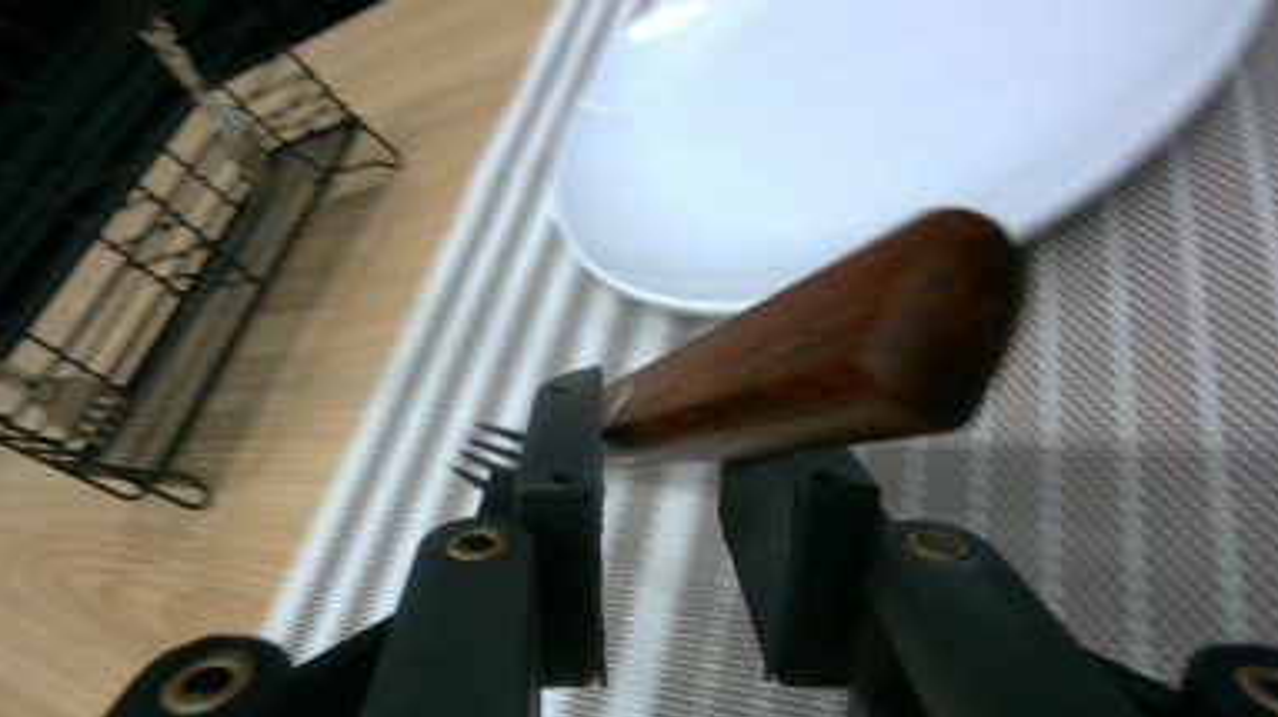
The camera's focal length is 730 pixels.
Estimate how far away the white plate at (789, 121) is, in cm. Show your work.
True size ~ 17.9 cm
Edges: (562, 156), (1146, 156)
Size in pixels = 1146 - 562 = 584 px
Distance from the camera = focal length * true size / size in pixels = 730 * 17.9 / 584 = 22.4 cm
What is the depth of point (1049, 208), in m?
0.155
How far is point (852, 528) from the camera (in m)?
0.076
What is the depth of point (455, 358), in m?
0.270
